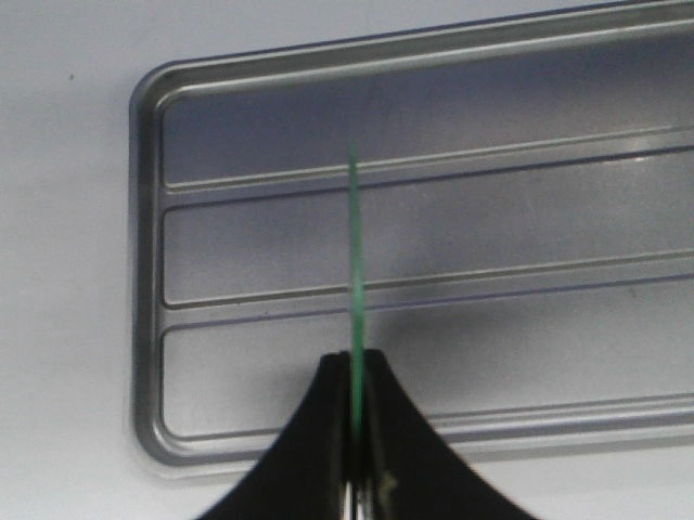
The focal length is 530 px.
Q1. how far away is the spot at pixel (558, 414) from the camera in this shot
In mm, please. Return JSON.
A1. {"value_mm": 168}

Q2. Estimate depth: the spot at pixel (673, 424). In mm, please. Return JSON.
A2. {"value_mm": 163}

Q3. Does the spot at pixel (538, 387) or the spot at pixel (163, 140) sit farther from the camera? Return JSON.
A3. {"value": "spot at pixel (163, 140)"}

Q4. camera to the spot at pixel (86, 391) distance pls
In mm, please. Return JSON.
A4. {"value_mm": 186}

